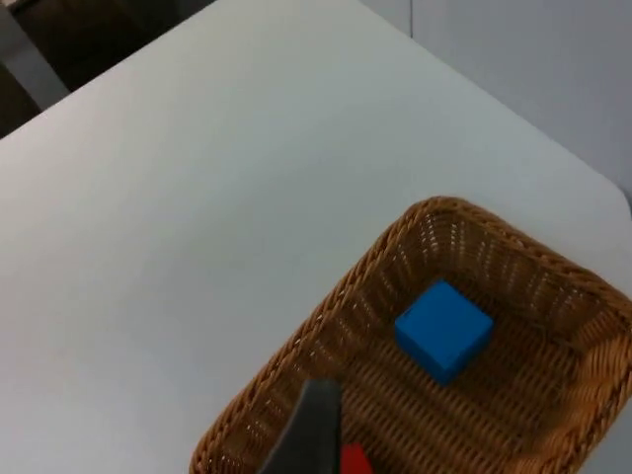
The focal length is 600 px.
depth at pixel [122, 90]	66 cm
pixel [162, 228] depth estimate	57 cm
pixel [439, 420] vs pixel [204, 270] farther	Pixel [204, 270]
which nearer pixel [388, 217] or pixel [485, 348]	Pixel [485, 348]
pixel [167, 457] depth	47 cm
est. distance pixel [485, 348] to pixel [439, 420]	7 cm
